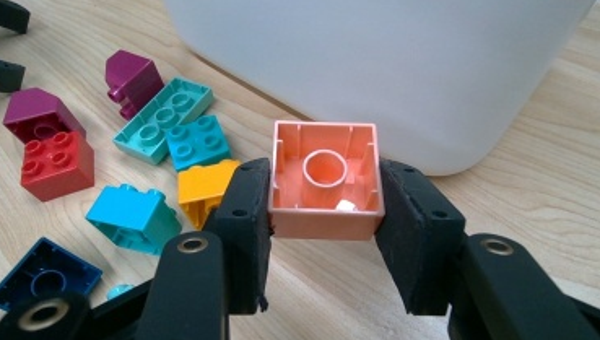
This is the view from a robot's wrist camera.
The yellow brick at column 204, row 187 has a depth from the camera of 0.167 m.
Along the camera's viewing axis, the red brick at column 56, row 163 is 0.194 m out.
The depth of the dark blue brick at column 43, row 274 is 0.155 m.
From where the picture was taken, the long teal brick at column 163, row 116 is about 0.232 m away.
The Euclidean distance from the surface at column 545, row 176 to the red brick at column 56, row 163 measures 0.271 m.
